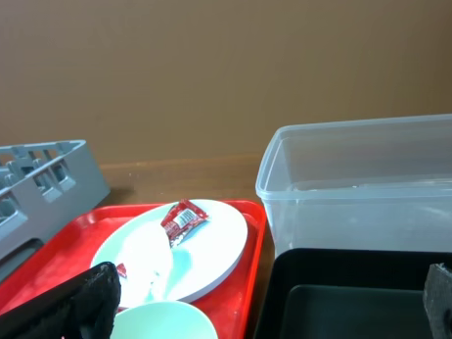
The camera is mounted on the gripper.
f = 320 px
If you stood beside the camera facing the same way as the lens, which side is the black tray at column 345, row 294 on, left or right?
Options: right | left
right
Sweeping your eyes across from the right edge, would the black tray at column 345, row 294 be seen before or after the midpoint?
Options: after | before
before
